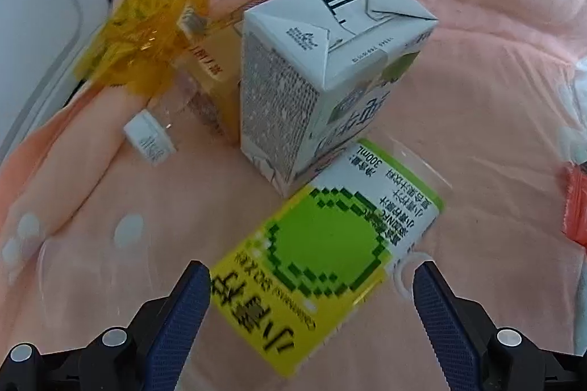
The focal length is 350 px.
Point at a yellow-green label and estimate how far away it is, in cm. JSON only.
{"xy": [327, 258], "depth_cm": 13.2}
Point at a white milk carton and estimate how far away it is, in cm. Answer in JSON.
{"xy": [327, 77], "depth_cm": 10.1}
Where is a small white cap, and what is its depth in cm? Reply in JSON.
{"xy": [150, 139], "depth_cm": 16.6}
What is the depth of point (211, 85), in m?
0.161
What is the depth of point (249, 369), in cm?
14.4
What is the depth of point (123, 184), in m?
0.191
